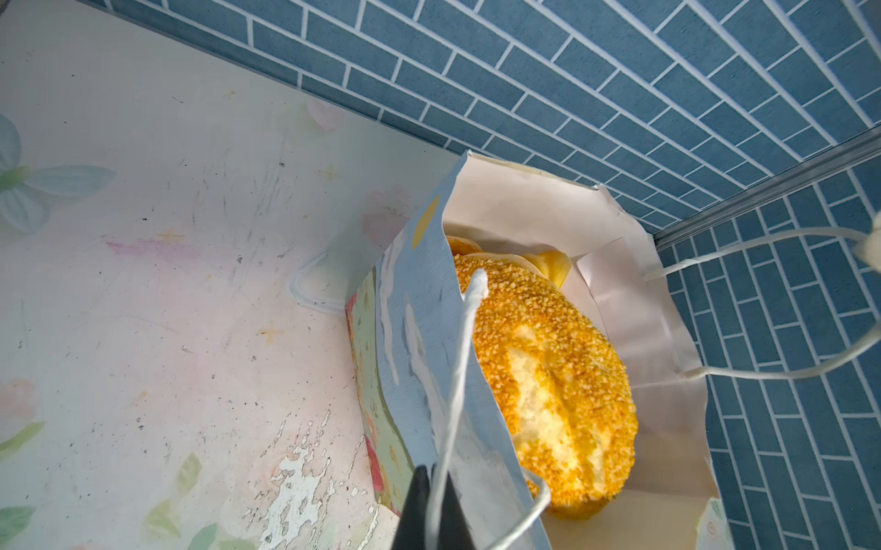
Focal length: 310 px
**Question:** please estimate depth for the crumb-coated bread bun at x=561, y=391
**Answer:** 15.9 cm

